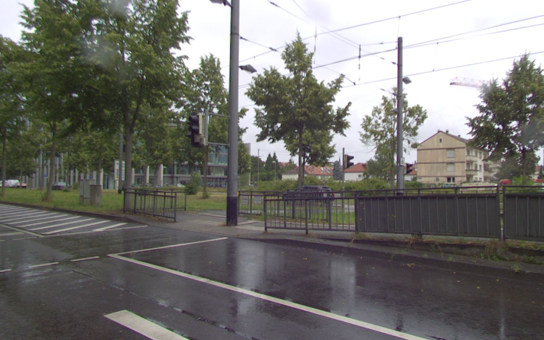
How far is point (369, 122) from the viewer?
112 feet

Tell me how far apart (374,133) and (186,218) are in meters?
24.1

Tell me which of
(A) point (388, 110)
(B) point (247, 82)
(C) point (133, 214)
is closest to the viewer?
(C) point (133, 214)

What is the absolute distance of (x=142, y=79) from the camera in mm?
15734

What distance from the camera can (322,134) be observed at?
38.3 meters

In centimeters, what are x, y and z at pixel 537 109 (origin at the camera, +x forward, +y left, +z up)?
(2470, -1697, 373)

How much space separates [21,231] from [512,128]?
92.8ft

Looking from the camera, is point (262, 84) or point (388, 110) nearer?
point (262, 84)

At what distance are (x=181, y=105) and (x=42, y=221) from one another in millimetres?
19813

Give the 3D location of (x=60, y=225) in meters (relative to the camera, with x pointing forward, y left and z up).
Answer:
(11.18, 5.65, -1.44)

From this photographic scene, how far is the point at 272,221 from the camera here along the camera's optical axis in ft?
34.2

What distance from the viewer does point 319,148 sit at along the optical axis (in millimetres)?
38071

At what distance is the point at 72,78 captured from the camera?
1619 centimetres

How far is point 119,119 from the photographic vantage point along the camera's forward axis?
19.2m

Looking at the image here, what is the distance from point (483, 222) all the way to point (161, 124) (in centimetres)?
3591

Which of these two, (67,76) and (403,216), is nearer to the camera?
(403,216)

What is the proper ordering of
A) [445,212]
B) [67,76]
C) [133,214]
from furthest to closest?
[67,76] > [133,214] > [445,212]

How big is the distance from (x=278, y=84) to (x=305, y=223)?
50.3 feet

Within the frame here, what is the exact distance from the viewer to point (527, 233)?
612 centimetres

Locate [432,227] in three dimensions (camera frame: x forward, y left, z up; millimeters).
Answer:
(7486, -3069, -1064)

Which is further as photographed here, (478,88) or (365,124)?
(365,124)

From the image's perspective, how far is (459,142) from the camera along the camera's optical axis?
3057 inches

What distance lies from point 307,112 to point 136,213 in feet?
45.1
